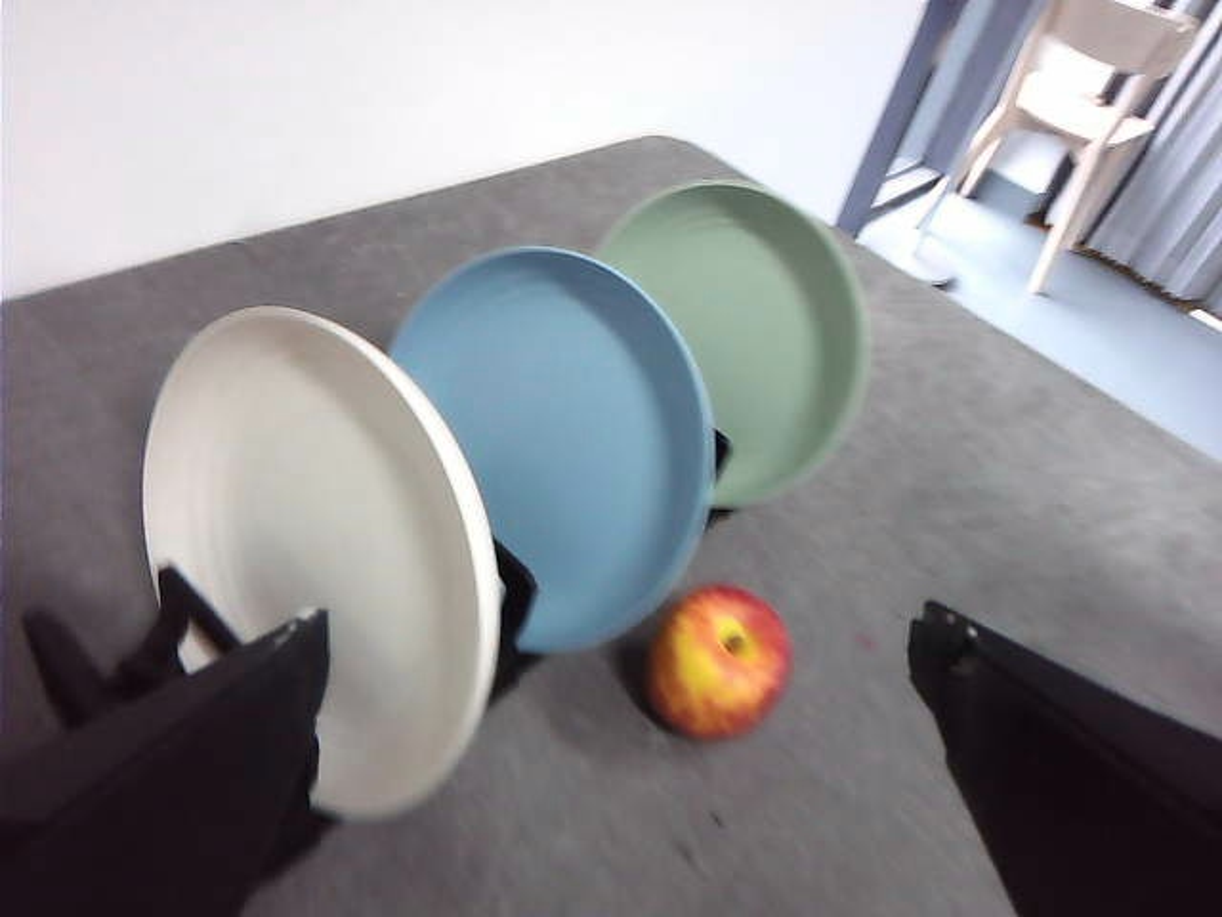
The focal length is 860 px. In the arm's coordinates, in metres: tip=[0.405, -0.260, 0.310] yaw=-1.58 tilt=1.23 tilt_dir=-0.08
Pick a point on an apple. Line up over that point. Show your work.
Apple: at (720, 661)
Where the gripper would land: below the image
Gap right in the image ≈ 0.096 m
Gap up in the image ≈ 0.179 m
Image right, in the arm's axes = (cos(yaw), sin(yaw)) = (cos(-1.58), sin(-1.58)) = (-0.009, -1.000)
Image up, in the arm's axes = (-sin(yaw), cos(yaw)) = (1.000, -0.009)
Move = gap right × image right + gap up × image up = 0.096 × (-0.009, -1.000) + 0.179 × (1.000, -0.009) = (0.178, -0.098) m
Target = tip + move = (0.405, -0.260) + (0.178, -0.098) = (0.583, -0.358) m
Length of the move = √(0.178² + (-0.098)²) = 0.203 m
Lined up to begin with (within 0.02 m)? 0.203 ≥ 0.02, so no
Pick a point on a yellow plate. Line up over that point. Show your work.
Yellow plate: at (289, 518)
Where the gripper would land: below the image
Gap right in the image ≈ -0.113 m
Gap up in the image ≈ 0.192 m
Image right, in the arm's axes = (cos(yaw), sin(yaw)) = (cos(-1.58), sin(-1.58)) = (-0.009, -1.000)
Image up, in the arm's axes = (-sin(yaw), cos(yaw)) = (1.000, -0.009)
Move = gap right × image right + gap up × image up = -0.113 × (-0.009, -1.000) + 0.192 × (1.000, -0.009) = (0.193, 0.111) m
Target = tip + move = (0.405, -0.260) + (0.193, 0.111) = (0.598, -0.149) m
Length of the move = √(0.193² + 0.111²) = 0.223 m
Lined up to begin with (within 0.02 m)? 0.223 ≥ 0.02, so no
